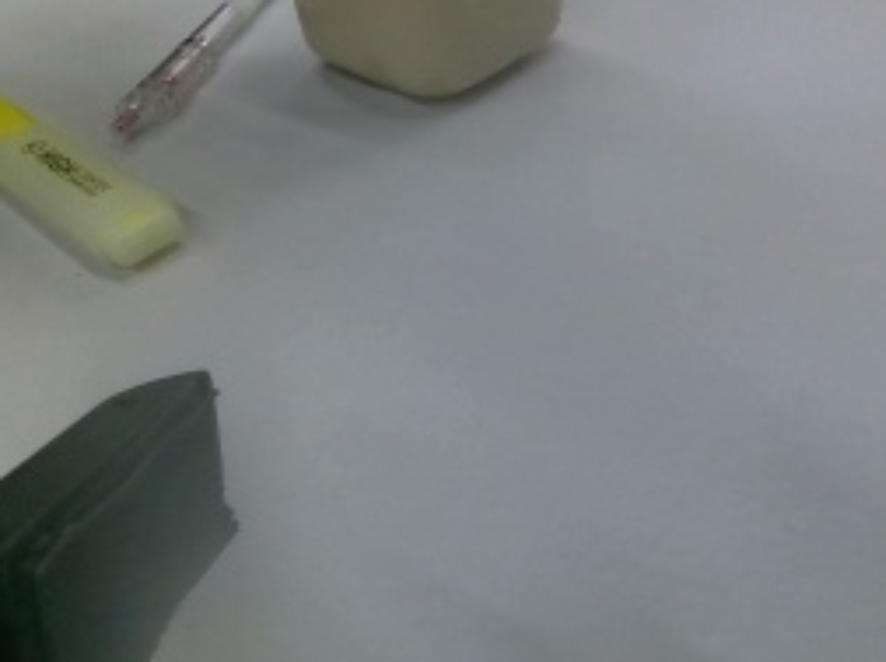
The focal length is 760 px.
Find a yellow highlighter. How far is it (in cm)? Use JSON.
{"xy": [99, 211], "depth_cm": 20.7}
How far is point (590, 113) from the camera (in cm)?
26.3
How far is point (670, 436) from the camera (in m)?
0.17
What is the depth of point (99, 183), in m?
0.22
